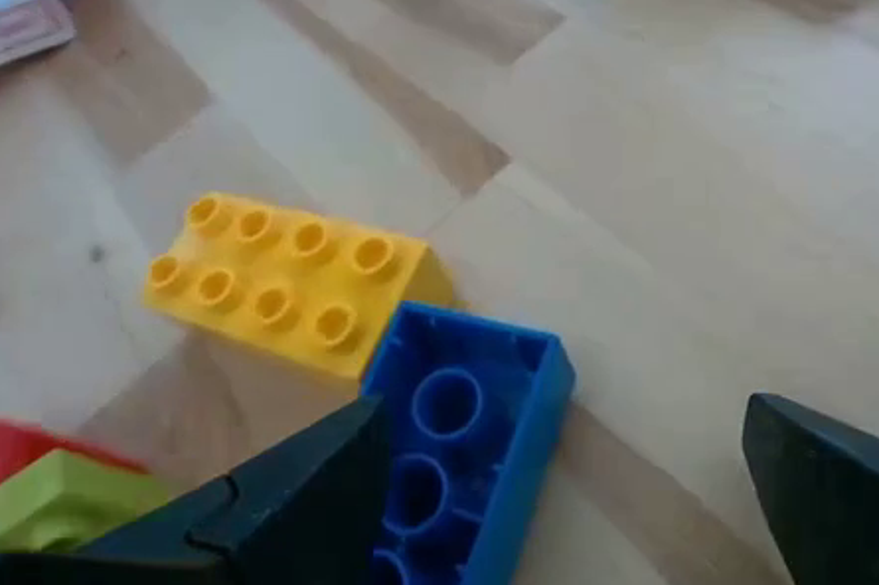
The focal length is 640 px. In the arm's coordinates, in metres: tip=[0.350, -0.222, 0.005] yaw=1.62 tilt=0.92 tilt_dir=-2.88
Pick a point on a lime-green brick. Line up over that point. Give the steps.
Lime-green brick: at (70, 497)
Going straight down, the gripper lands at: (595, 453)
Gap right in the image: about -0.089 m
Gap up in the image: about -0.010 m
Image right, in the arm's axes = (cos(yaw), sin(yaw)) = (cos(1.62), sin(1.62)) = (-0.049, 0.999)
Image up, in the arm's axes = (-sin(yaw), cos(yaw)) = (-0.999, -0.049)
Move = gap right * image right + gap up * image up = -0.089 * (-0.049, 0.999) + (-0.010) * (-0.999, -0.049) = (0.014, -0.088) m
New position = tip + move = (0.350, -0.222) + (0.014, -0.088) = (0.364, -0.310) m
Distance to move = sqrt(0.014^2 + (-0.088)^2) = 0.089 m
Lined up before moving (within 0.02 m)? 0.089 >= 0.02, so no
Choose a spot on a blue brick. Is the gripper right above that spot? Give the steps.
Blue brick: at (469, 374)
Going straight down, the gripper lands at: (595, 453)
Gap right in the image: about -0.019 m
Gap up in the image: about 0.009 m
Image right, in the arm's axes = (cos(yaw), sin(yaw)) = (cos(1.62), sin(1.62)) = (-0.049, 0.999)
Image up, in the arm's axes = (-sin(yaw), cos(yaw)) = (-0.999, -0.049)
Move = gap right * image right + gap up * image up = -0.019 * (-0.049, 0.999) + 0.009 * (-0.999, -0.049) = (-0.008, -0.019) m
New position = tip + move = (0.350, -0.222) + (-0.008, -0.019) = (0.342, -0.241) m
Distance to move = sqrt((-0.008)^2 + (-0.019)^2) = 0.021 m
Lined up (within 0.02 m)? 0.021 >= 0.02, so no
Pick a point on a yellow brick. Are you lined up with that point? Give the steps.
Yellow brick: at (293, 279)
Going straight down, the gripper lands at: (595, 453)
Gap right in the image: about -0.057 m
Gap up in the image: about 0.035 m
Image right, in the arm's axes = (cos(yaw), sin(yaw)) = (cos(1.62), sin(1.62)) = (-0.049, 0.999)
Image up, in the arm's axes = (-sin(yaw), cos(yaw)) = (-0.999, -0.049)
Move = gap right * image right + gap up * image up = -0.057 * (-0.049, 0.999) + 0.035 * (-0.999, -0.049) = (-0.032, -0.059) m
New position = tip + move = (0.350, -0.222) + (-0.032, -0.059) = (0.318, -0.281) m
Distance to move = sqrt((-0.032)^2 + (-0.059)^2) = 0.067 m
Lined up (within 0.02 m)? 0.067 >= 0.02, so no
